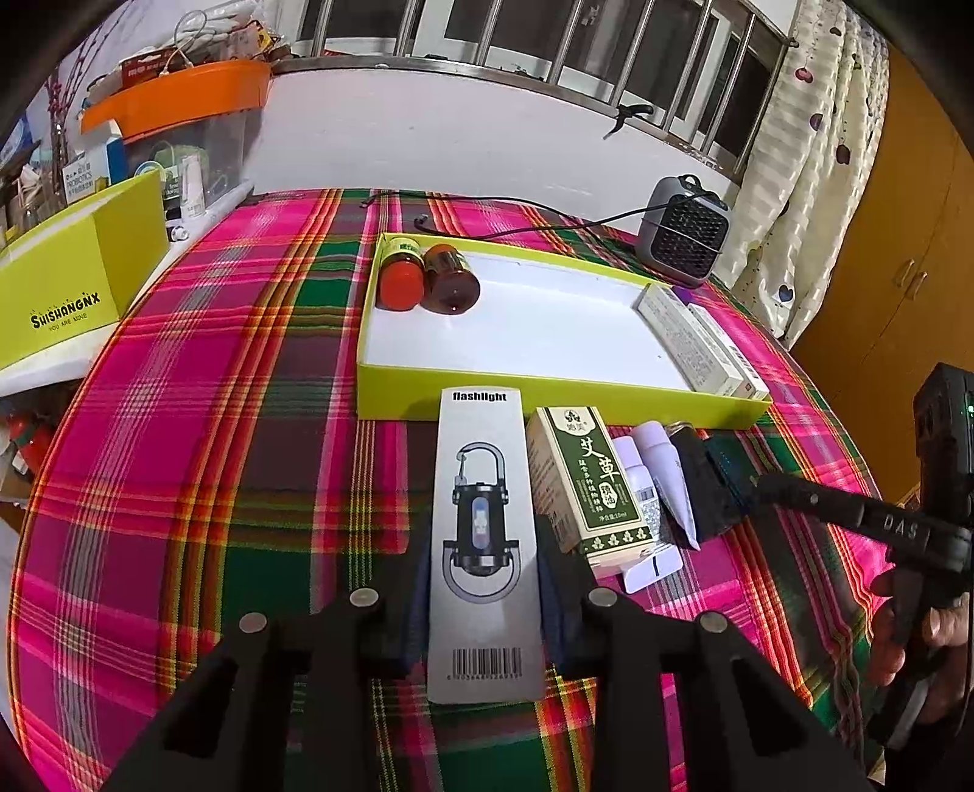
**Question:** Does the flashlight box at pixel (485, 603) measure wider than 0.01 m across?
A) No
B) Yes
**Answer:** B)

